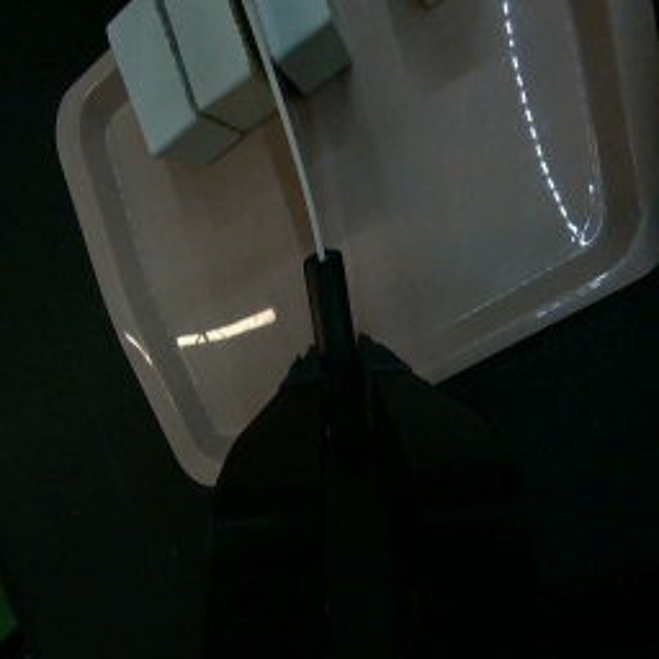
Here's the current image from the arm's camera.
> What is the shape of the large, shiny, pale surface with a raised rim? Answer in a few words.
Rectangular with rounded corners
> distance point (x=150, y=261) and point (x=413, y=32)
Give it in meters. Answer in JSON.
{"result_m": 0.14}
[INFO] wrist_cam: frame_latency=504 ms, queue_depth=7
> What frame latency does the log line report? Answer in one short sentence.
The log line reports a frame latency of 504 ms.
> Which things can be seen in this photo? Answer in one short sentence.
The photo shows a black gripper, a knife with a dark handle, pale blocks and a shiny tray on a dark surface.
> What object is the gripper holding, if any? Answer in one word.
Knife
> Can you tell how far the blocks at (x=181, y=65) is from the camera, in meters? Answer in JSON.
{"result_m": 0.14}
